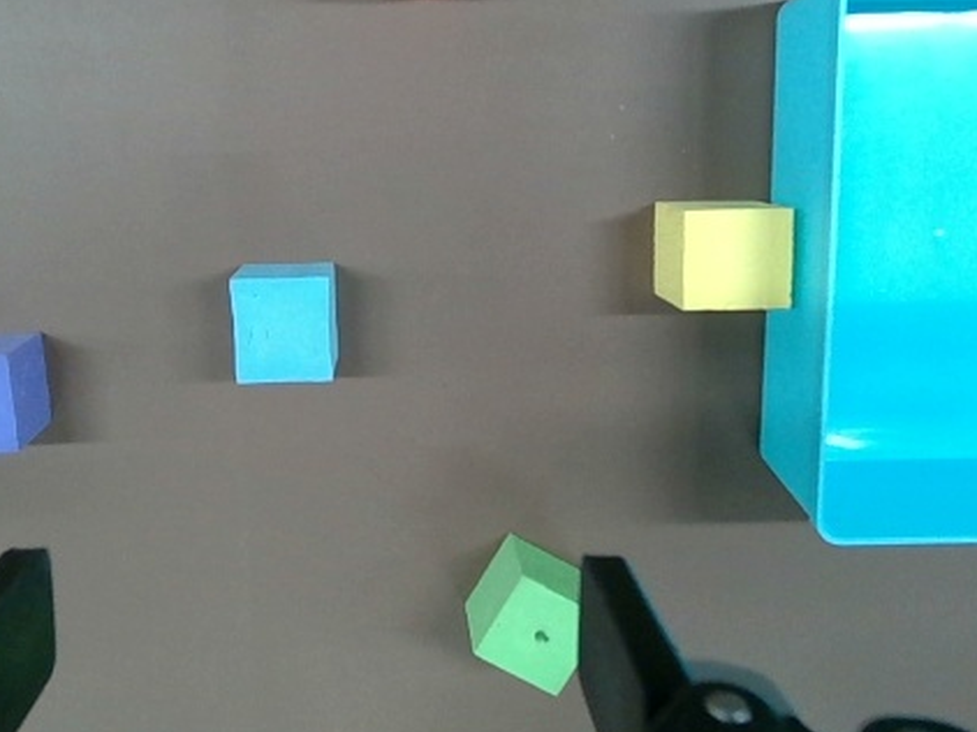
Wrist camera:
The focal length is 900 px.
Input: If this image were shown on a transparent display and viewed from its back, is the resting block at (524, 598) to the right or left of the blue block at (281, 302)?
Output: left
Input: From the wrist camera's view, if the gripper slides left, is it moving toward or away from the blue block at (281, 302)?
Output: toward
